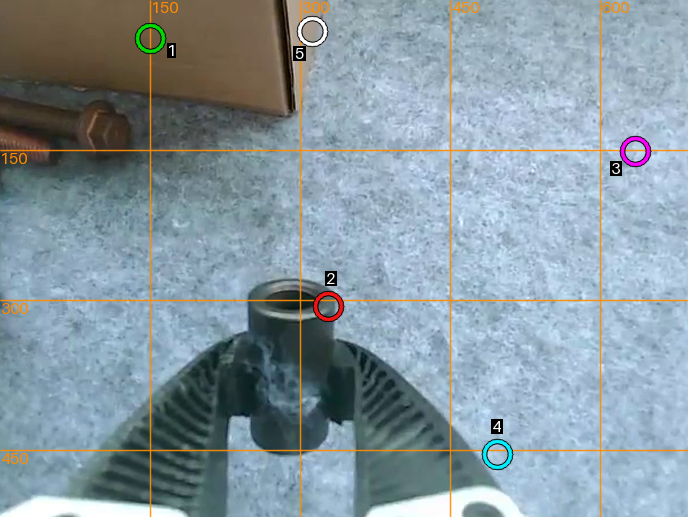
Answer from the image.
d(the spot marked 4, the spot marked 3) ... 12 centimeters
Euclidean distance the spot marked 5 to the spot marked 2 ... 13 centimeters
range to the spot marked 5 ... 19 centimeters
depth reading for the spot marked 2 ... 11 centimeters
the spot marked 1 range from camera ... 16 centimeters
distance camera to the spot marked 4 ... 15 centimeters
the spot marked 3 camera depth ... 19 centimeters
